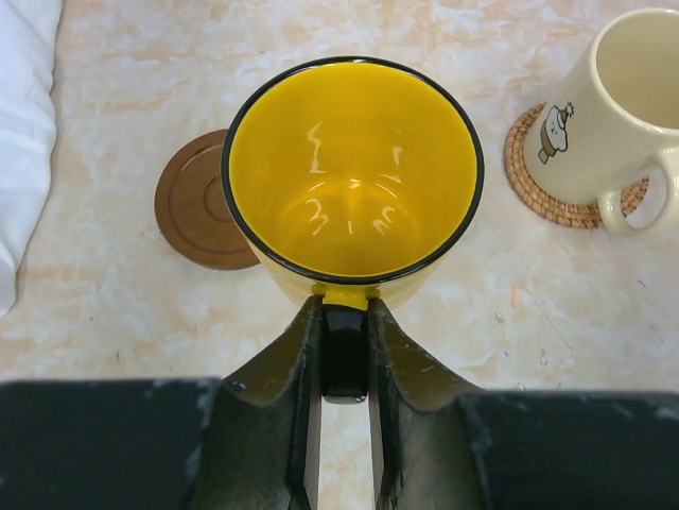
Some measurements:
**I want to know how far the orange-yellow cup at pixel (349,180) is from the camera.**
about 189 mm

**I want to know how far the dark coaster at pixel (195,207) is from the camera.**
about 302 mm

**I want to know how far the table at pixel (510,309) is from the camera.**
about 285 mm

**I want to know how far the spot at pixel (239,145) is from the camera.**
about 139 mm

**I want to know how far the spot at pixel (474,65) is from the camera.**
about 339 mm

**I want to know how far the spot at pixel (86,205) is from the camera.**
about 313 mm

